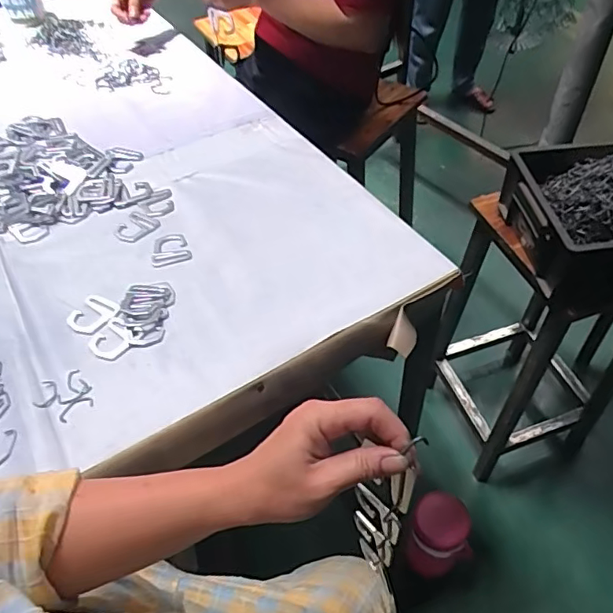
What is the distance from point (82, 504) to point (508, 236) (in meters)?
0.79

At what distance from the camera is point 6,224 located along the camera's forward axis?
0.74 m

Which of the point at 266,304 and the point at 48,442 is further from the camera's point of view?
the point at 266,304

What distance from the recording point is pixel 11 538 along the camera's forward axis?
328mm

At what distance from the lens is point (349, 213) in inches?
28.57

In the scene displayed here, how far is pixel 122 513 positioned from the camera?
1.133 feet

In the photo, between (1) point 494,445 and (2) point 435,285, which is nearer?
(2) point 435,285

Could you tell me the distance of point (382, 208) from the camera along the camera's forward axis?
73.7cm

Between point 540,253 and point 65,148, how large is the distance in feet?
2.45

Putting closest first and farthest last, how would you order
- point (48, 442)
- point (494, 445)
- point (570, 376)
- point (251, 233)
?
point (48, 442), point (251, 233), point (494, 445), point (570, 376)

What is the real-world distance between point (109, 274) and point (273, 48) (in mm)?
641

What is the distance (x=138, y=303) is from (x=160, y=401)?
0.444 feet

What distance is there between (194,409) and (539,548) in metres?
0.99

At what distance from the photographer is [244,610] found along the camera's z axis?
505mm

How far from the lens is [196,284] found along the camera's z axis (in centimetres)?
66.6

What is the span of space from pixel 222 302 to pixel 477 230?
0.59 m

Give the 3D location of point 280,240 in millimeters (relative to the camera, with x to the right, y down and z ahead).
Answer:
(-33, -86, 698)

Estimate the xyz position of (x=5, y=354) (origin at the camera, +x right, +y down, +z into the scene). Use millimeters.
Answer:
(-324, 51, 591)

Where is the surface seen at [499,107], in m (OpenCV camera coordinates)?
(0.848, -0.875, 2.322)

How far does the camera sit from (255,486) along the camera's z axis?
0.33 m

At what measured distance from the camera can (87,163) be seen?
31.79 inches

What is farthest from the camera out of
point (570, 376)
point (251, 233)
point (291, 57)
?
point (570, 376)

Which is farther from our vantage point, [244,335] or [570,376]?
[570,376]
